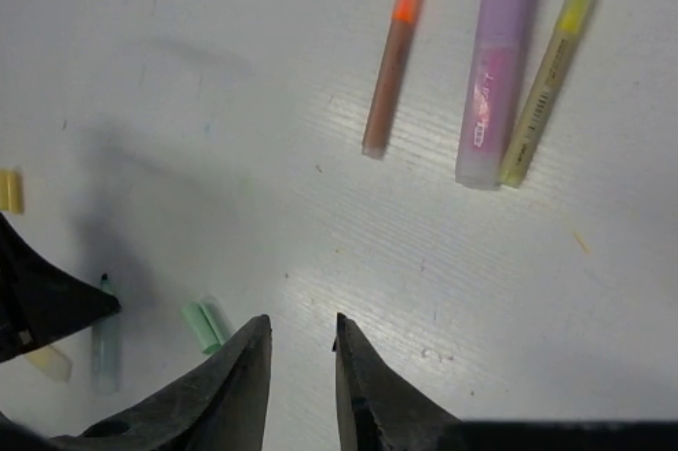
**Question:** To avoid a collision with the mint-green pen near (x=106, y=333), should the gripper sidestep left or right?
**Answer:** right

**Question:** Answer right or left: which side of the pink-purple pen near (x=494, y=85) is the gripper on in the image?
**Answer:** left

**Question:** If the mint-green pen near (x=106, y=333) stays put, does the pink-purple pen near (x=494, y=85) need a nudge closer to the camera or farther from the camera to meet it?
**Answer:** farther

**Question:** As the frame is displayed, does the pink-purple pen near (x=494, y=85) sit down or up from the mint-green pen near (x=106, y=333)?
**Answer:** up

